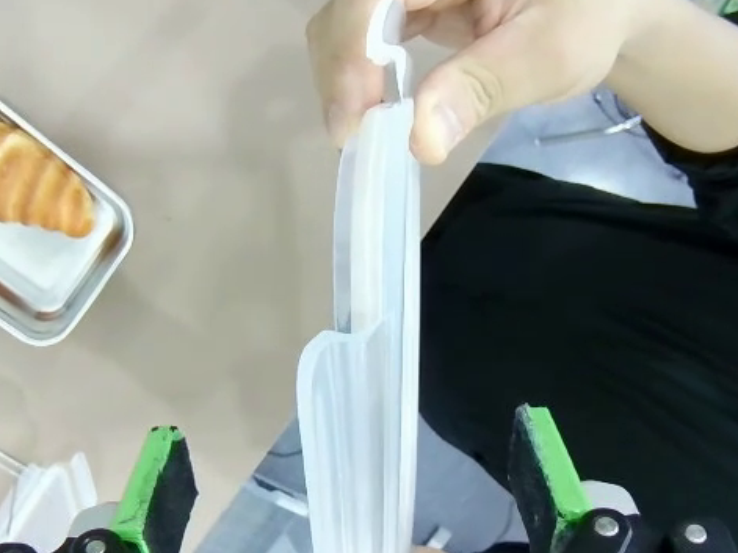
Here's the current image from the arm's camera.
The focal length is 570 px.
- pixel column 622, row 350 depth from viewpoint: 43.6 cm
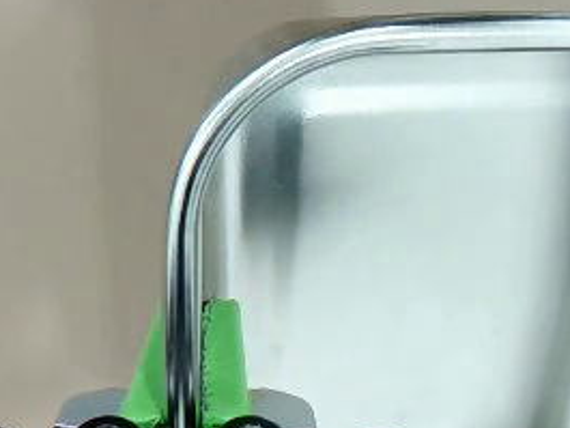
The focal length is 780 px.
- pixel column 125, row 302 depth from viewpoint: 36.9 cm
